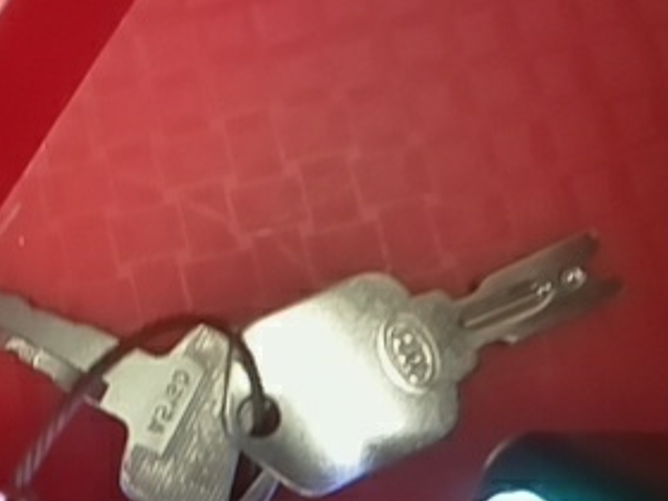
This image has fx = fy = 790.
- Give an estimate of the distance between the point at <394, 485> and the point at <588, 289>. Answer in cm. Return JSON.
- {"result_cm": 3.5}
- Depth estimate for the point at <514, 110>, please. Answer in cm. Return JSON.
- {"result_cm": 11.0}
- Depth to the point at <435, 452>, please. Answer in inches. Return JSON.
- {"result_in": 4.2}
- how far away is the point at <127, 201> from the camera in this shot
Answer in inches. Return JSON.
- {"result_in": 4.1}
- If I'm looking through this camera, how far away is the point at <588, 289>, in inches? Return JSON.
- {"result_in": 4.3}
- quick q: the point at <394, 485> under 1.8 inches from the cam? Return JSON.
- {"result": false}
